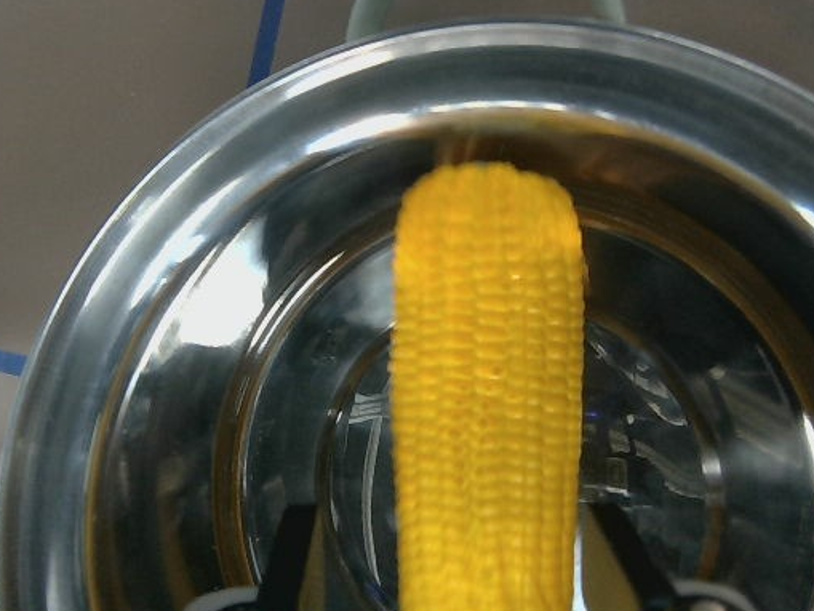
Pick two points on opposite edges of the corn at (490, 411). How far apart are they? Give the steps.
Physical size ≈ 5.1 cm
Edge pixels: (392, 410), (581, 413)
Apparent size = √((581 - 392)² + (413 - 410)²) = 189 px
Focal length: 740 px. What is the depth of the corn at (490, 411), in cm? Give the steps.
Depth = focal length · physical size / apparent size = 740 · 5.1 / 189 = 20.0 cm
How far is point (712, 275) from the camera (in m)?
0.207
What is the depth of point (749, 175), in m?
0.165
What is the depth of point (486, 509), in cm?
19.2
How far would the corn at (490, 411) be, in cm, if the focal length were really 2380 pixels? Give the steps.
Depth = focal length · physical size / apparent size = 2380 · 5.1 / 189 = 64.2 cm
